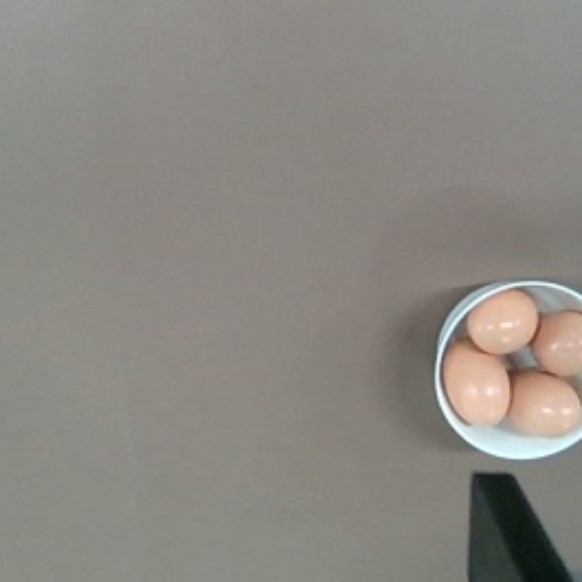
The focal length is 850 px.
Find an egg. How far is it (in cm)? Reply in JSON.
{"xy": [477, 376], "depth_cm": 53.2}
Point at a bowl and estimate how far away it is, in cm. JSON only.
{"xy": [501, 440], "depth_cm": 54.5}
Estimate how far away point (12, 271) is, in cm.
56.1
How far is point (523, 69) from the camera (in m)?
0.556
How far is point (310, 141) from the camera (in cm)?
55.7
